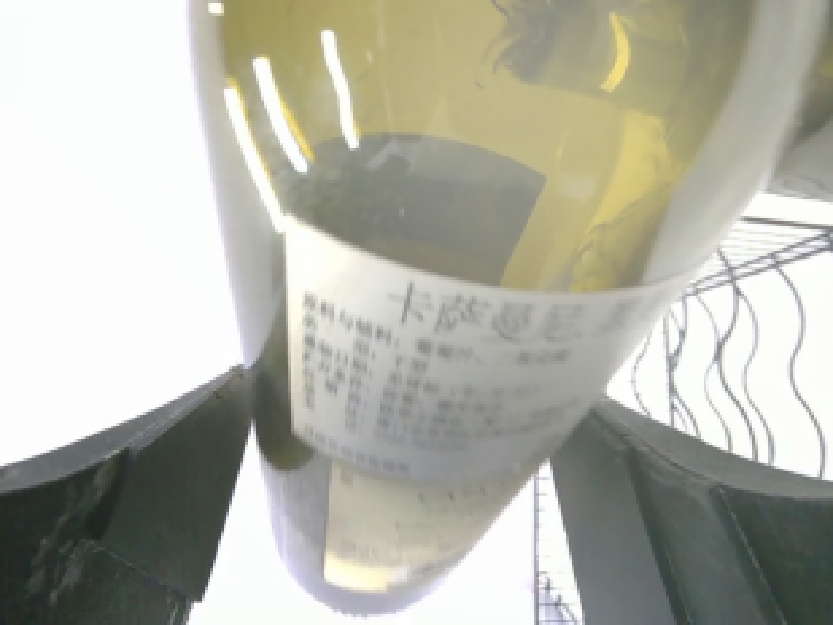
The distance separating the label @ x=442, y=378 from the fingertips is 82 mm.
